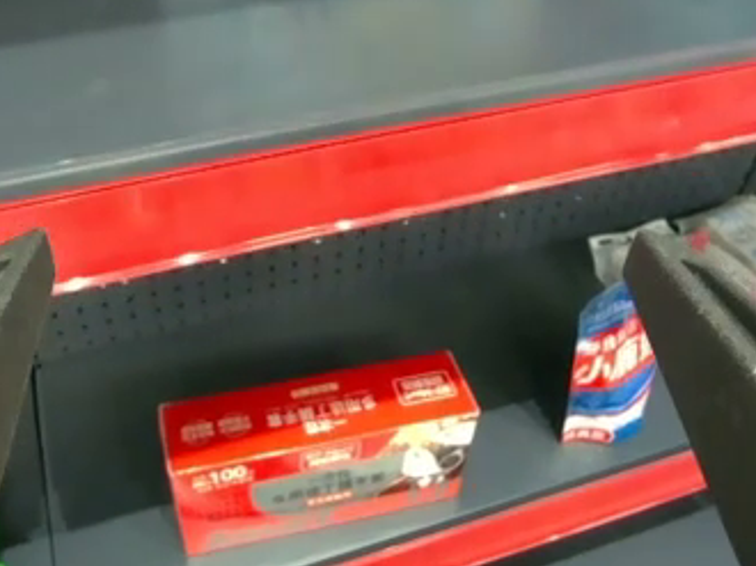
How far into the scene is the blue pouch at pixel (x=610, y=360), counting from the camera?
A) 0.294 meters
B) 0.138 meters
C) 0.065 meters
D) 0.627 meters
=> D
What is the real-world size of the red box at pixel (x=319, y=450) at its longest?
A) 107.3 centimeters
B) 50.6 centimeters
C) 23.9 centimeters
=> C
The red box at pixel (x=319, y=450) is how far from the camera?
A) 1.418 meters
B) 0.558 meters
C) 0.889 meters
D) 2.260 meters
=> B
